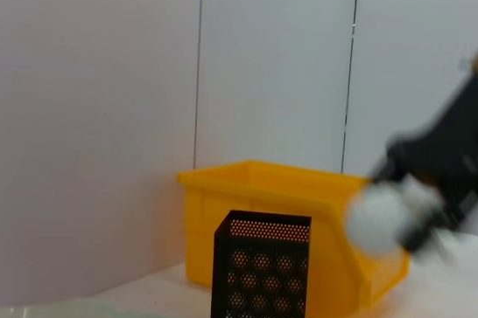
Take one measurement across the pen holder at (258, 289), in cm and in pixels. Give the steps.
Physical span ≈ 7.0 cm
Edge pixels: (212, 279), (307, 284)
Apparent span = √((307 - 212)² + (284 - 279)²) = 95 px
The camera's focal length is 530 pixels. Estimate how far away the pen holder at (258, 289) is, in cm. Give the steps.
Depth = focal length · physical span / apparent span = 530 · 7.0 / 95 = 39.1 cm
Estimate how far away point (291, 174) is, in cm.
62.7
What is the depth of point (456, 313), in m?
0.539
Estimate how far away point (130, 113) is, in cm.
53.9
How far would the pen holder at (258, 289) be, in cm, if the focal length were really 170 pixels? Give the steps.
Depth = focal length · physical span / apparent span = 170 · 7.0 / 95 = 12.5 cm
